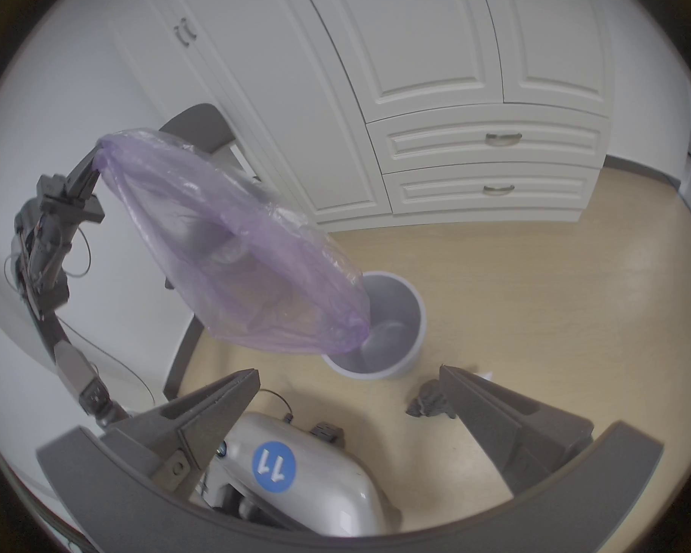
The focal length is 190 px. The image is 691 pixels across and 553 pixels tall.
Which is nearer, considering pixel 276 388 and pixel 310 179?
pixel 276 388

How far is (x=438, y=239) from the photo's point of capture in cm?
71.2

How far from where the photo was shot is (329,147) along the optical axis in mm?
585

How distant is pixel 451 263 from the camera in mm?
633

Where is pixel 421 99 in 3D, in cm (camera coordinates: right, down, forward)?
(20.4, -47.0, 38.7)

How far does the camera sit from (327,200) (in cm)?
79.4

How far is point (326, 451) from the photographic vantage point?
272 millimetres

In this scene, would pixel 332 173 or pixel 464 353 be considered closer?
pixel 464 353

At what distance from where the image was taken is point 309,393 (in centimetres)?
56.4

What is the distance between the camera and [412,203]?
69.3cm

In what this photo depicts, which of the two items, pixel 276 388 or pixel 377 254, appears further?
pixel 377 254

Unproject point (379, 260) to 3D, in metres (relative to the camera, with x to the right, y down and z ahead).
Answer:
(0.134, -0.065, 0.765)

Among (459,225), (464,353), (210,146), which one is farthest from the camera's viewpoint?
(459,225)

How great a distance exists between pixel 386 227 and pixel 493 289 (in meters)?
0.51

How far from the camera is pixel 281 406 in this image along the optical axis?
56.8 cm

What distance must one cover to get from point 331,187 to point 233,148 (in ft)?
1.35

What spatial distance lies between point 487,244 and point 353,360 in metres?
0.61

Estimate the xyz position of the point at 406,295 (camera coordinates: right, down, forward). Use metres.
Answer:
(0.131, 0.040, 0.408)

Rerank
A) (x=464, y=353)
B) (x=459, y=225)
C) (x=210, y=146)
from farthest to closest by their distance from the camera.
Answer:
(x=459, y=225) → (x=210, y=146) → (x=464, y=353)

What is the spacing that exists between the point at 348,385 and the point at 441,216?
2.281 feet

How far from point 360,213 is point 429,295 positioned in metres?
0.44

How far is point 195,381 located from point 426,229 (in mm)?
1322

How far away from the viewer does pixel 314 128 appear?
21.02 inches
